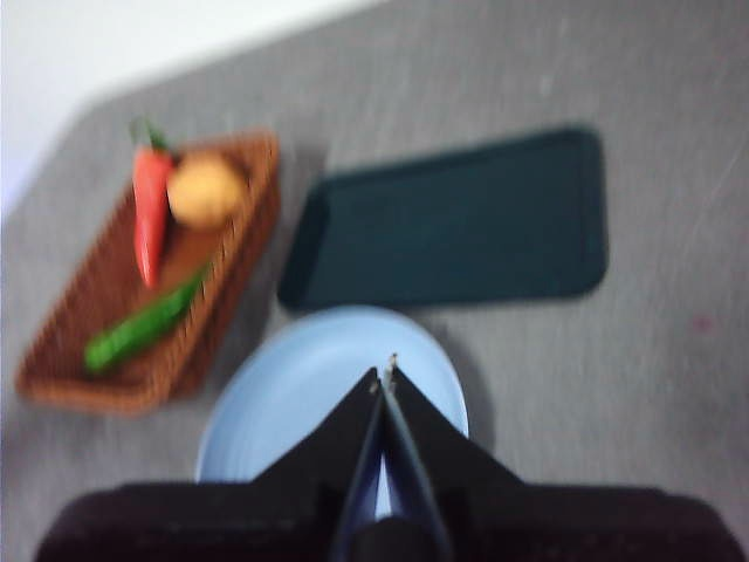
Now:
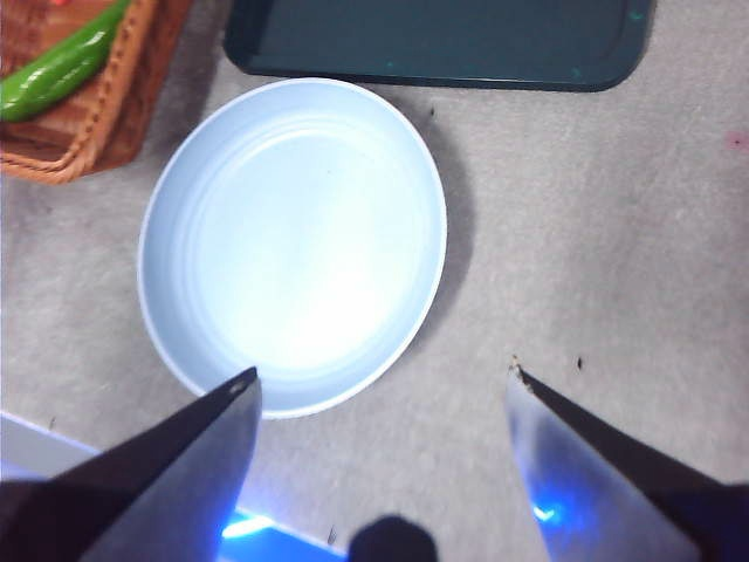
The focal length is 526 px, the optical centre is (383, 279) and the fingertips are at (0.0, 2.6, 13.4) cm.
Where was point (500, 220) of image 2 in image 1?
[515, 408]
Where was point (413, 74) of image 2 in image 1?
[427, 299]
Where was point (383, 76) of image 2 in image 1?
[403, 302]
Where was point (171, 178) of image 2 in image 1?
[230, 397]
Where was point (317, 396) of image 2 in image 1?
out of view
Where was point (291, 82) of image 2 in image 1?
[331, 311]
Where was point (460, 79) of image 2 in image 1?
[465, 299]
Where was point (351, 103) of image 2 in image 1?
[379, 323]
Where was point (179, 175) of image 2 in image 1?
[238, 393]
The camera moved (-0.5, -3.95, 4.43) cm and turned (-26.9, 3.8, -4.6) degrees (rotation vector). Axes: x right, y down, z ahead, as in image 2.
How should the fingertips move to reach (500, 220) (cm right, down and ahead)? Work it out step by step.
In image 1: (515, 408)
Lens distortion: small
Corrected for the turn = (515, 408) rotated by (26.9, -3.8, 4.6) degrees = (477, 165)
Parallax in y = 165 - 220 = -55 px
Pixels from centre = 165 - 279 = -114 px
Depth = (focal length * move down - pixels from centre * move ahead) / parallax = (526 * (-3.95) - (-114) * 4.43) / (-55) = (-2077.7 - (-505.02)) / (-55) = -1572.68 / (-55) = 28.6 cm
Right of the camera = (x - centre x) * depth / focal length = (500 - 383) * 28.6 / 526 = 6.4 cm
Down from the camera = (y - centre y) * depth / focal length = (220 - 279) * 28.6 / 526 = -3.2 cm
From the fingertips = (right, down, depth) - fingertips = (6.4, -3.2, 28.6) - (0.0, 2.6, 13.4) = (6.4, -5.8, 15.2) cm
Between the fingers? no
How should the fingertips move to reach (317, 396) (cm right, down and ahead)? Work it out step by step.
In image 1: out of view, so can't triangulate
Estimated depth ~ 28.6 cm
Right of the camera = (x - centre x) * depth / focal length = (317 - 383) * 28.6 / 526 = -3.6 cm
Down from the camera = (y - centre y) * depth / focal length = (396 - 279) * 28.6 / 526 = 6.4 cm
From the fingertips = (right, down, depth) - fingertips = (-3.6, 6.4, 28.6) - (0.0, 2.6, 13.4) = (-3.6, 3.8, 15.2) cm
Between the fingers? no
